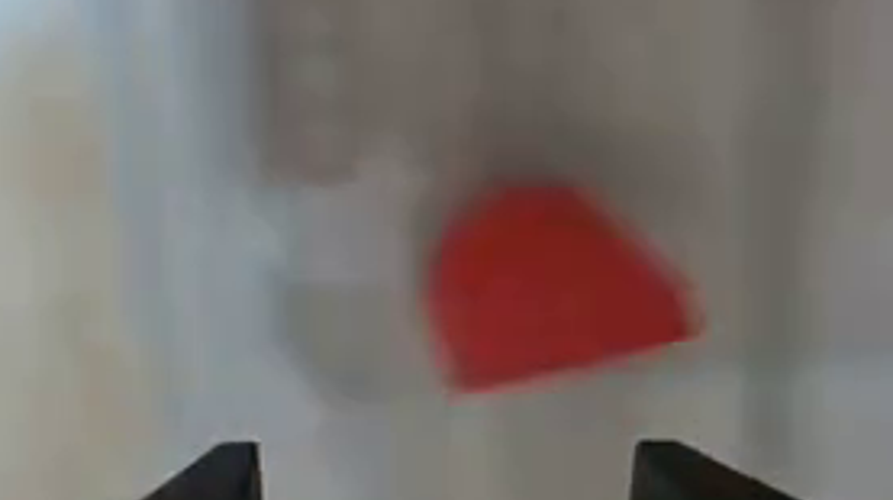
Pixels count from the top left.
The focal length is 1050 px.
Can you tell whether the red block is broader than 20 millimeters? Answer: Yes
Guess how far the red block is from the lens. Tell me briefly. Answer: Depth: 189 millimeters.
